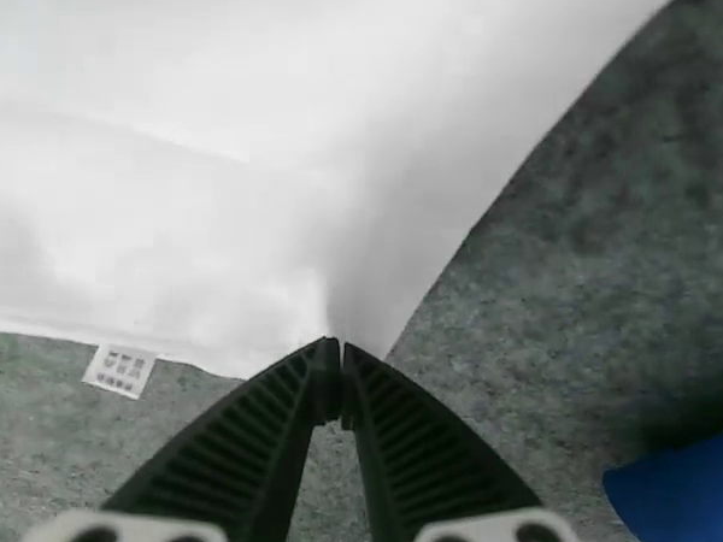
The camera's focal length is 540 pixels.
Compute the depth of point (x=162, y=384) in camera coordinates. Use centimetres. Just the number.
17.9
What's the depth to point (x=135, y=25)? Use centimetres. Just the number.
11.1
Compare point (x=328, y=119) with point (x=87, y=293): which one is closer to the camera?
point (x=328, y=119)
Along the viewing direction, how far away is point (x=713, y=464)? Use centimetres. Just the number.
13.8
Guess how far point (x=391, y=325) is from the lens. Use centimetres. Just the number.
13.8
